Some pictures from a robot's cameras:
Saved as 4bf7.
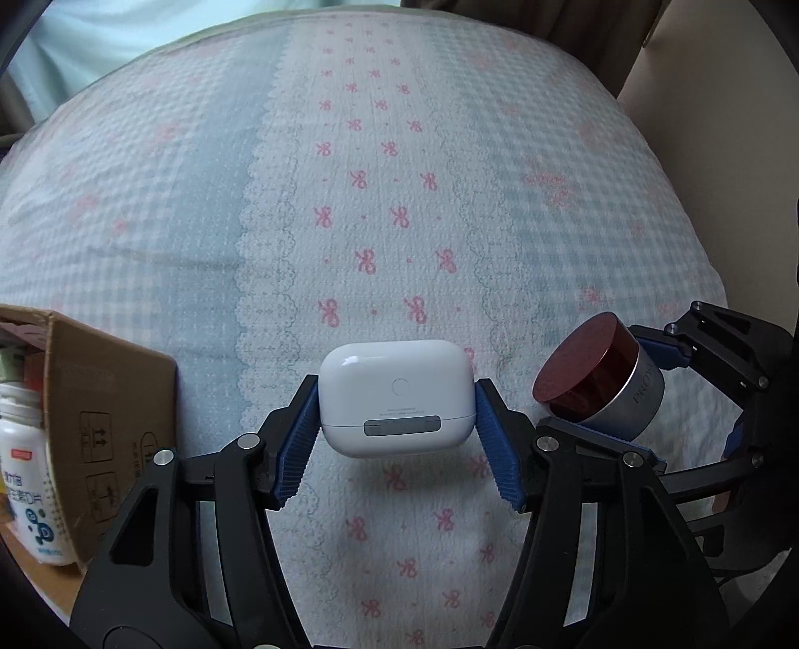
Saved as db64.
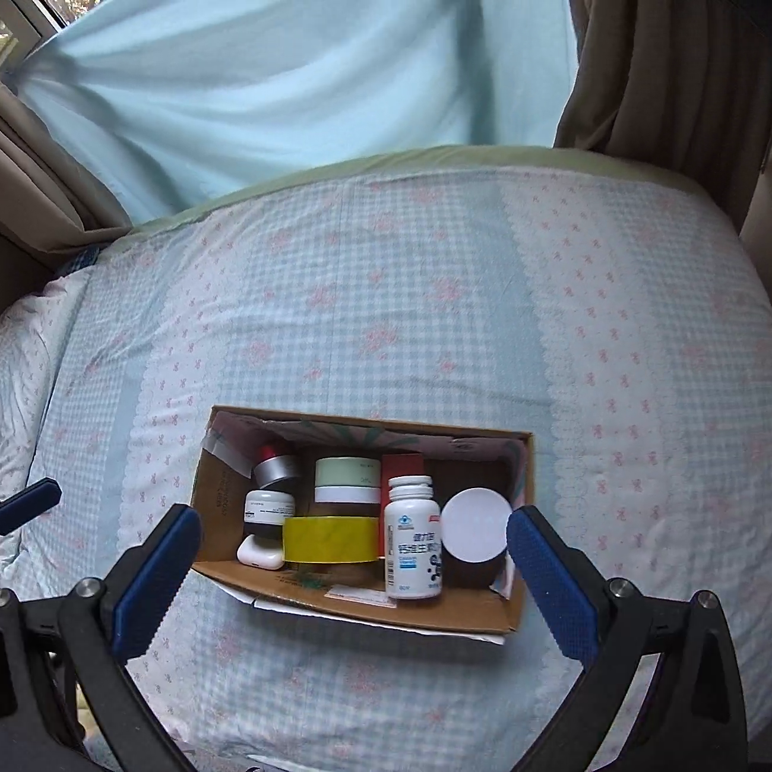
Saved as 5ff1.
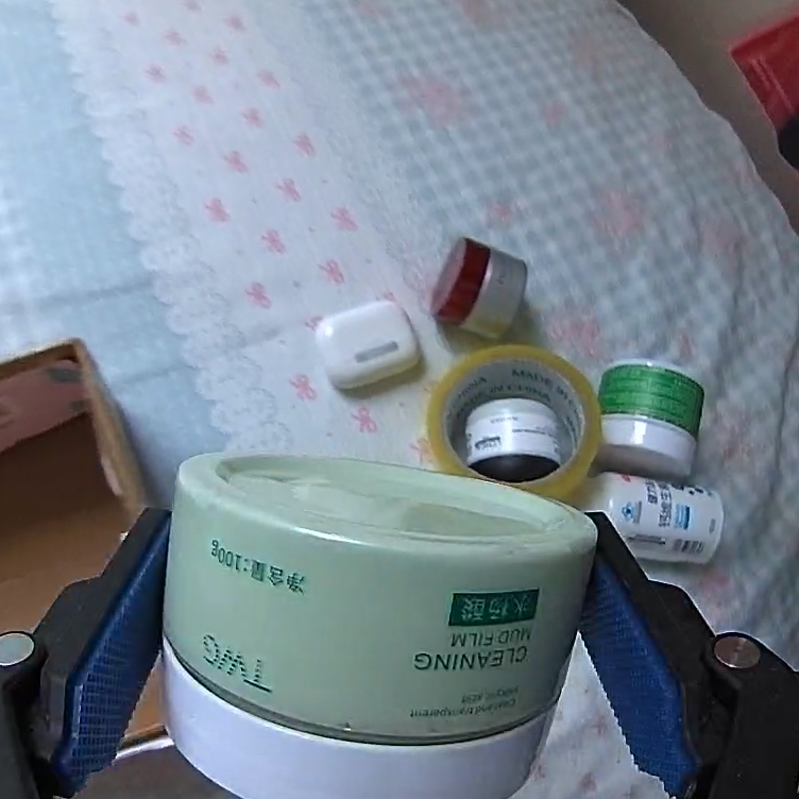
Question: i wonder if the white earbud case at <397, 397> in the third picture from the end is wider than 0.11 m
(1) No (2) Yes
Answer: 1

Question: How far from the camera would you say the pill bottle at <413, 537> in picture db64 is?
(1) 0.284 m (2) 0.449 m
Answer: 1

